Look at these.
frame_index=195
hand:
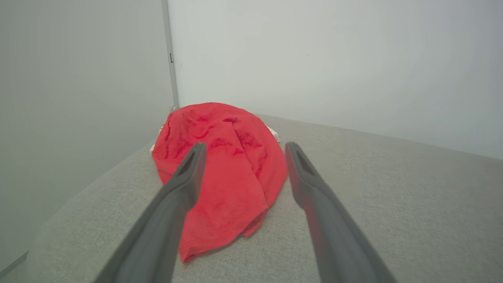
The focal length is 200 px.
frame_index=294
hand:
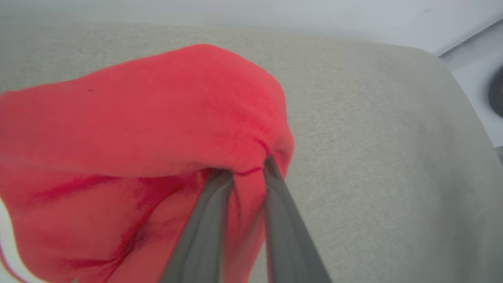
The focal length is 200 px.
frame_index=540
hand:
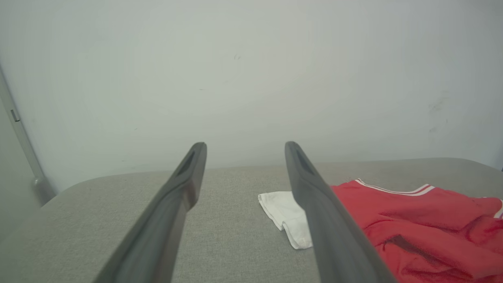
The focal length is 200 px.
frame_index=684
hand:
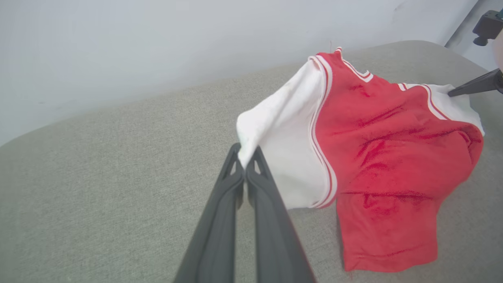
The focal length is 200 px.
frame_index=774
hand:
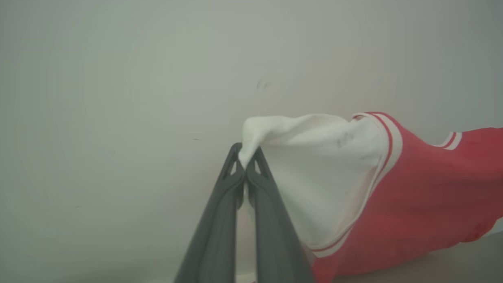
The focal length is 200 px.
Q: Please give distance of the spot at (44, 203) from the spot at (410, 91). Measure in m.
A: 0.667 meters
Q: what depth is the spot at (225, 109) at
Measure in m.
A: 0.316 meters
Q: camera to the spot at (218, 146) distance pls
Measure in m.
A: 0.336 meters
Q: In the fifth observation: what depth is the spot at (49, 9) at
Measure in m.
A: 0.243 meters
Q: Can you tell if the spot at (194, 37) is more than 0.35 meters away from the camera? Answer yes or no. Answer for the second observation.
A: no
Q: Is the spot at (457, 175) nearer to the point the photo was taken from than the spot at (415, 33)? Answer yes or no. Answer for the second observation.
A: yes
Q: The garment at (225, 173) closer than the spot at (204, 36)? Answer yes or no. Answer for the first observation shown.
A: yes
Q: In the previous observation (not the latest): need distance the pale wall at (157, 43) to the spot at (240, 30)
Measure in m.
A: 0.206 meters
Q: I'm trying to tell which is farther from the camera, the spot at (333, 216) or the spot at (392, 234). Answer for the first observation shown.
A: the spot at (392, 234)
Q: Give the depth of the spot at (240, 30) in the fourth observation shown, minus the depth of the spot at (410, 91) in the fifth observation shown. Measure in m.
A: 0.164 meters
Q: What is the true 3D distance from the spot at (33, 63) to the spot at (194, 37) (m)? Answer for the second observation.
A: 0.181 meters
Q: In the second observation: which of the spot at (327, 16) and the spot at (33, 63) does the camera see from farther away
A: the spot at (327, 16)
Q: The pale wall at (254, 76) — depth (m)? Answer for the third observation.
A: 0.575 meters
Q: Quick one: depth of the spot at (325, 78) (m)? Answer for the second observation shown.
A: 0.315 meters
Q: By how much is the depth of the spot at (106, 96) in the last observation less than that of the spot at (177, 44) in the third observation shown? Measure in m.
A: 0.230 meters
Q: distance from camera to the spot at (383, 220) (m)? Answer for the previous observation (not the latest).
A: 0.217 meters
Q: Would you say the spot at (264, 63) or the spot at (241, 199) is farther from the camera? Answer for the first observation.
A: the spot at (264, 63)
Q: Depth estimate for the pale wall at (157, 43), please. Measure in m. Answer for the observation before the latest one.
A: 0.457 meters
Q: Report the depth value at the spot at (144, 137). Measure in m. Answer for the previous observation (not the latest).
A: 0.303 meters
